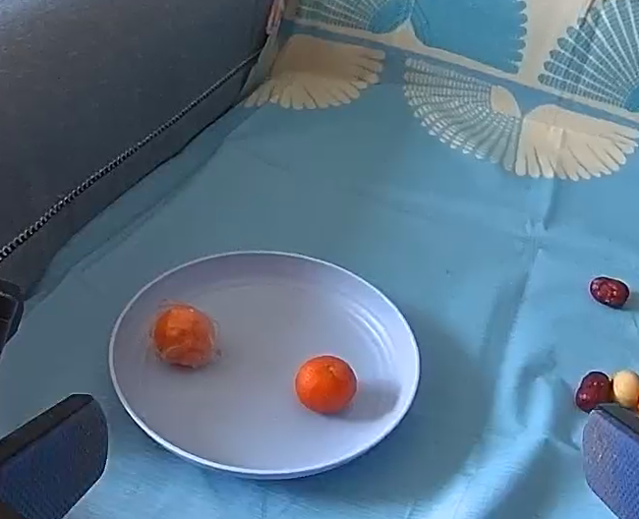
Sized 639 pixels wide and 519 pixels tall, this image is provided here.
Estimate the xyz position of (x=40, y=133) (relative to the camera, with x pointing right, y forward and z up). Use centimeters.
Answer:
(-20.2, 50.2, 9.0)

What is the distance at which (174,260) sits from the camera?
0.55 m

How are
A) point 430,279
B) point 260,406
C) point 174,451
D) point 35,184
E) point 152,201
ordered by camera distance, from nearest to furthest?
1. point 174,451
2. point 260,406
3. point 35,184
4. point 430,279
5. point 152,201

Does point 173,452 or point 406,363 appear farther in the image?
point 406,363

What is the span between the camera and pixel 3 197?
474 mm

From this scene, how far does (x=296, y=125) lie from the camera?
730 mm

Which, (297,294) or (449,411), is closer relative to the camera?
(449,411)

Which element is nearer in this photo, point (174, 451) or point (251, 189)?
point (174, 451)

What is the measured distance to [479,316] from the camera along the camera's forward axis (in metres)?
0.54

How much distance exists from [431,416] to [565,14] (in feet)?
1.62

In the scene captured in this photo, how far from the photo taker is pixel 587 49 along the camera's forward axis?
740 mm

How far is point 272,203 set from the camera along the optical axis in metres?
0.62

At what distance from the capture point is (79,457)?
4.56 inches

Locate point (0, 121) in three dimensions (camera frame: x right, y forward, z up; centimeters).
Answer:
(-22.1, 47.0, 9.4)

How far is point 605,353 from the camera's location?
0.51 metres

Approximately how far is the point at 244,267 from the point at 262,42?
372 mm

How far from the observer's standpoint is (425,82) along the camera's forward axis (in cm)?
79.9

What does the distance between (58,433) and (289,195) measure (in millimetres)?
534

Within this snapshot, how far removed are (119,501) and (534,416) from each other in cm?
26.4

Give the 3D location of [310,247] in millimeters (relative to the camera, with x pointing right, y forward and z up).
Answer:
(-7, 584, 10)

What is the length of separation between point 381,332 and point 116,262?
0.660ft

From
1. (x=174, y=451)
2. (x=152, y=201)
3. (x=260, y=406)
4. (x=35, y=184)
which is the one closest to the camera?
(x=174, y=451)

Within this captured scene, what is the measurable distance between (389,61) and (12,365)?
1.788 feet
